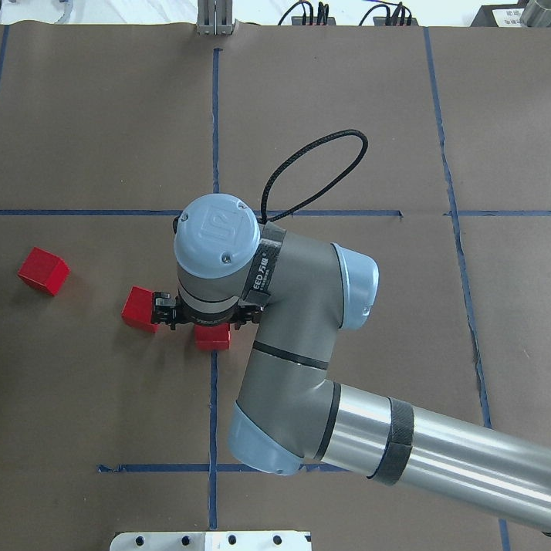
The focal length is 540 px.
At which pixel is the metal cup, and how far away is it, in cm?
(536, 13), 107.8 cm
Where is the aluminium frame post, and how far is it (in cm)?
(214, 17), 99.0 cm
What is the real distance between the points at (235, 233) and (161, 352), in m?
0.385
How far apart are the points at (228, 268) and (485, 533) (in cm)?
55.1
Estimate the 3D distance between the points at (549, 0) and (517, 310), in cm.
67.5
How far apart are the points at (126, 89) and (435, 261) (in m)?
0.617
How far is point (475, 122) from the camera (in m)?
0.969
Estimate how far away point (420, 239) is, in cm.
88.7
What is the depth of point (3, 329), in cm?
82.4
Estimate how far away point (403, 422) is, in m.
0.483
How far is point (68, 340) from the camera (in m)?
0.820
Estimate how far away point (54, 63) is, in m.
1.007
